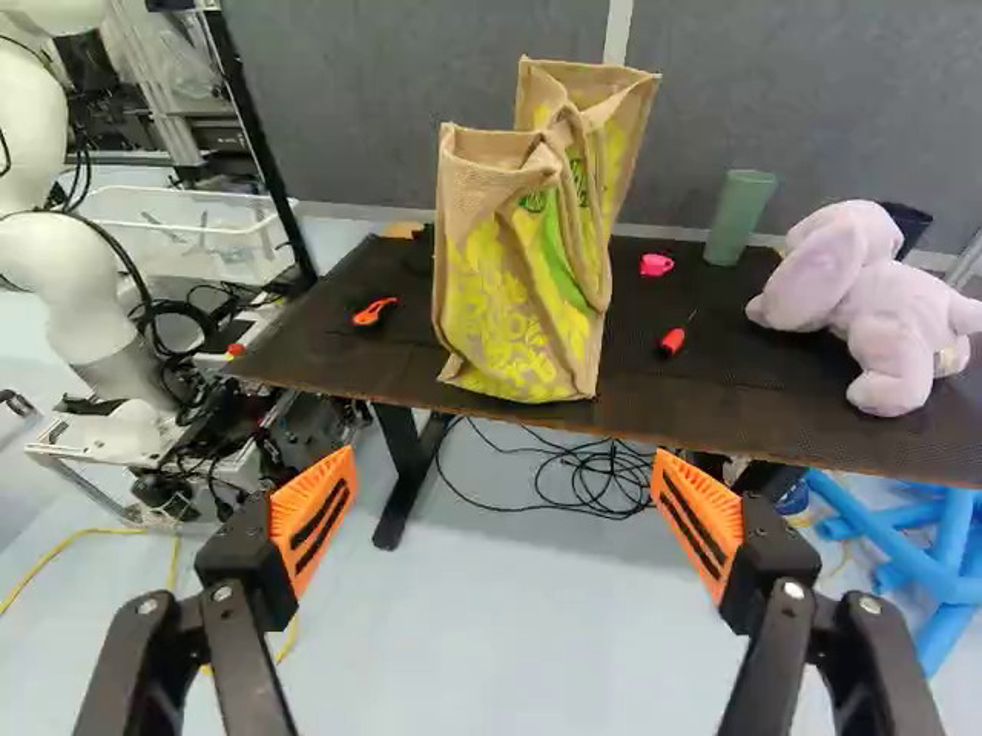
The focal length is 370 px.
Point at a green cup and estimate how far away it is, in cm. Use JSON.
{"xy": [740, 213], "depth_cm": 70.5}
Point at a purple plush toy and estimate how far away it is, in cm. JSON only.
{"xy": [884, 316], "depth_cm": 45.7}
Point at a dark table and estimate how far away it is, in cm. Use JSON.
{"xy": [361, 345], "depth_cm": 58.3}
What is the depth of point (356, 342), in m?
0.59
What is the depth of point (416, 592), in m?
0.90
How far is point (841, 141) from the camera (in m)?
0.69
